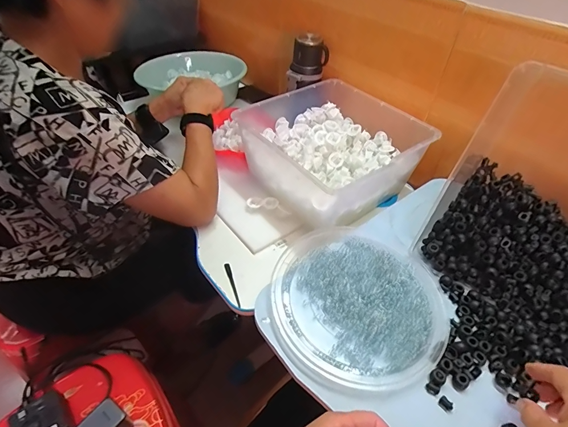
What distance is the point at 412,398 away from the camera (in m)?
0.387

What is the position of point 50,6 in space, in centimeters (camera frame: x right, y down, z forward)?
(-31.5, -27.9, 45.2)

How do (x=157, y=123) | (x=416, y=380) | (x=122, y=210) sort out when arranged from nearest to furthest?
(x=416, y=380)
(x=122, y=210)
(x=157, y=123)

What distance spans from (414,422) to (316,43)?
72.5 centimetres

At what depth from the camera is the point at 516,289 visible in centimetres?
47.6

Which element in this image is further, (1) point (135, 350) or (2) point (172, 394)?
(2) point (172, 394)

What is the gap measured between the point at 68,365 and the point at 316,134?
717 mm

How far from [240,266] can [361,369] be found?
275mm

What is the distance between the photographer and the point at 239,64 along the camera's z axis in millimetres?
989

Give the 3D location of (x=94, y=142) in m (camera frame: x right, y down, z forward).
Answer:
(-0.269, -0.101, 0.476)

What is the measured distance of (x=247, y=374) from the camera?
1062mm

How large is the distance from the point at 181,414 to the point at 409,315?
0.868 meters

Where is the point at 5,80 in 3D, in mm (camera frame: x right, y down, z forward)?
(-393, -187, 473)

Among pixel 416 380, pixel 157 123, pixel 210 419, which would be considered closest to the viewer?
pixel 416 380

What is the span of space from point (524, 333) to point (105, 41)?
78.0 cm

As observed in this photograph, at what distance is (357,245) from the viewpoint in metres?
0.530

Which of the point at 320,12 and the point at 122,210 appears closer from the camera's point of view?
the point at 122,210

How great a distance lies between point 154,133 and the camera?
0.780 m

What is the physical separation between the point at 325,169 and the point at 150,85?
571 millimetres

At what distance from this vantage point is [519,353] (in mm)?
418

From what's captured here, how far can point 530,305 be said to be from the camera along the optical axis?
1.522 feet

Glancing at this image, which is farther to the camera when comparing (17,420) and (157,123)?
(157,123)

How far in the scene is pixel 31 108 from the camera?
1.480 ft
